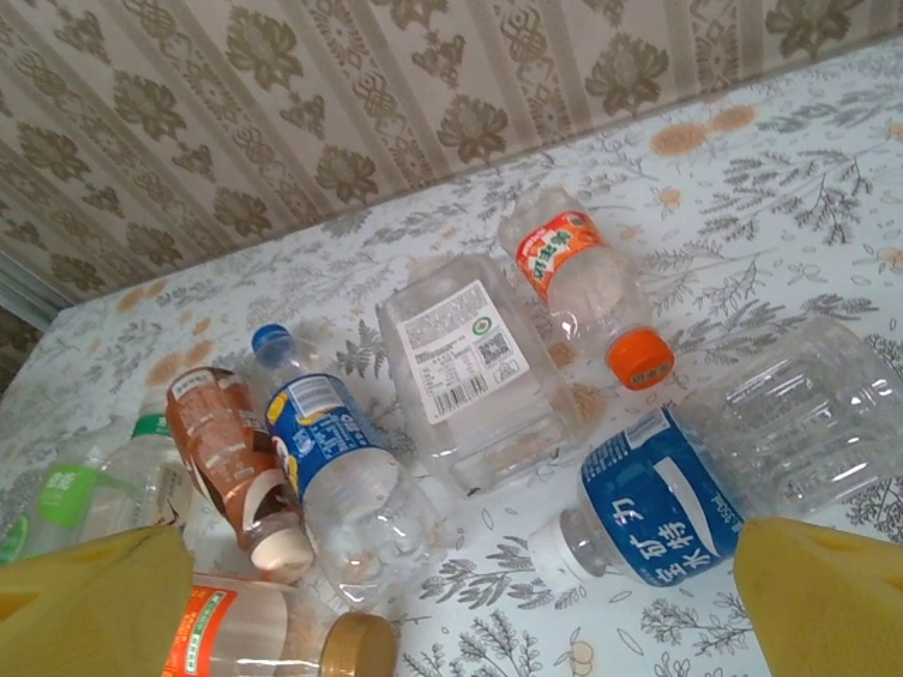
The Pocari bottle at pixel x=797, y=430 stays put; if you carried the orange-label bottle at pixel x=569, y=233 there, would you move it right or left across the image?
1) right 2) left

1) right

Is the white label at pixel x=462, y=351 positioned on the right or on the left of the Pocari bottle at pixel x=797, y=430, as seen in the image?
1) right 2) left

2) left

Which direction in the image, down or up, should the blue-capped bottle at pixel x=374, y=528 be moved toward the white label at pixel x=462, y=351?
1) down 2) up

2) up

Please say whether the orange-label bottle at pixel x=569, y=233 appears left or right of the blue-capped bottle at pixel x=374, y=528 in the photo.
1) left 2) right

2) right

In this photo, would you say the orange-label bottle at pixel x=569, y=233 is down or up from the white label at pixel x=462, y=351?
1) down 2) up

2) up

